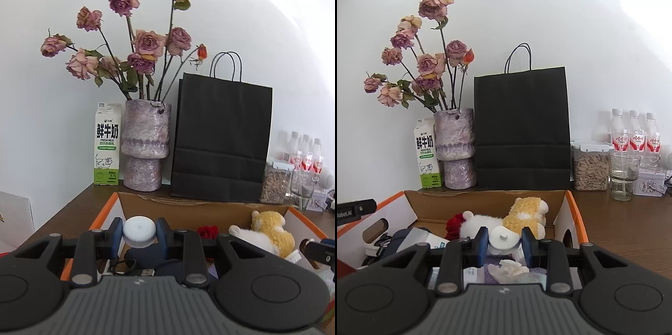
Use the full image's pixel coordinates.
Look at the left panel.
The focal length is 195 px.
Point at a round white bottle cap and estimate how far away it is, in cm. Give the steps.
Location: (139, 231)
Edge pixels: (139, 215), (139, 248)
Size in the image = 248 - 215 = 33 px
Physical size ≈ 2.4 cm
Distance = focal length * physical size / size in the image = 195 * 2.4 / 33 = 14.2 cm
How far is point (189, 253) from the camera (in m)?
0.077
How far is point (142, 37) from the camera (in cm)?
33.9
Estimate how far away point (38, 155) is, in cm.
69.9
